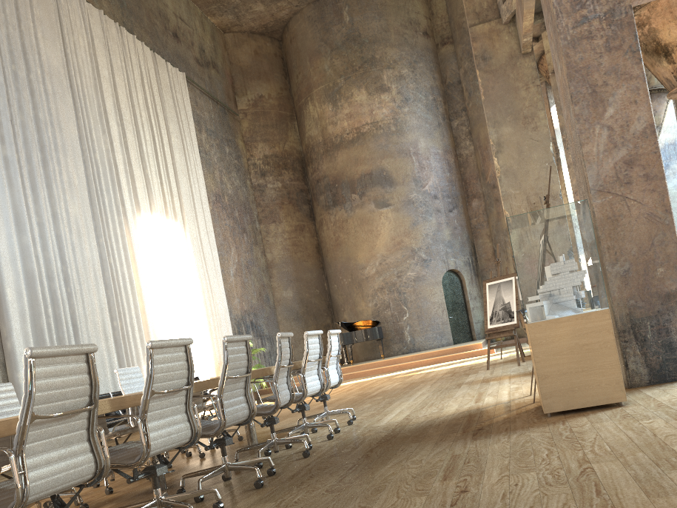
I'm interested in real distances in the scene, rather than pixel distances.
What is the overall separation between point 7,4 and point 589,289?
48.7 meters

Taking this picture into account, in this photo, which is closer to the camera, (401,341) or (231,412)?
(231,412)

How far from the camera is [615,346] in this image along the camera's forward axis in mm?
4688

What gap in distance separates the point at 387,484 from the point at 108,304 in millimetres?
9617

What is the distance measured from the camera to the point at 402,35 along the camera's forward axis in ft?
68.7

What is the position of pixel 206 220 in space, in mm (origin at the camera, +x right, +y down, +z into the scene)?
(-3369, -837, 16960)

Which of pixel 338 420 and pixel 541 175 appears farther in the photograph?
pixel 541 175

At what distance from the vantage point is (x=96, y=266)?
1187 centimetres

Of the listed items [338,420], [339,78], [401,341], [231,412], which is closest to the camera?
[231,412]

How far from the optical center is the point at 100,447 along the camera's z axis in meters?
2.87

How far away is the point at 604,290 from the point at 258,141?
34.1 metres

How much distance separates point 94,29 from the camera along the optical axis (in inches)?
549

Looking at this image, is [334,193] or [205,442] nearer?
[205,442]

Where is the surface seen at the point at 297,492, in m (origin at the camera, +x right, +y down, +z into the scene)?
(-0.25, 1.42, 3.74)

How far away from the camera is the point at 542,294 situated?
28.9m

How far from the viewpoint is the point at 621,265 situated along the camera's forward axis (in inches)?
220

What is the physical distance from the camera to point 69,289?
10935 mm

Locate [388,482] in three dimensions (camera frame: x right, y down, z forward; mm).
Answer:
(284, 1287, 3548)

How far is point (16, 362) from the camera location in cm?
939

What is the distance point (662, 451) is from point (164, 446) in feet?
8.45

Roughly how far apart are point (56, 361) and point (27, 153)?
30.7ft

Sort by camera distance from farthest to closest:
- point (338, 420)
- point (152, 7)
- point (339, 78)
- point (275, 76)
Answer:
1. point (275, 76)
2. point (339, 78)
3. point (152, 7)
4. point (338, 420)

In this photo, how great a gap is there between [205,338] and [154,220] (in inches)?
117
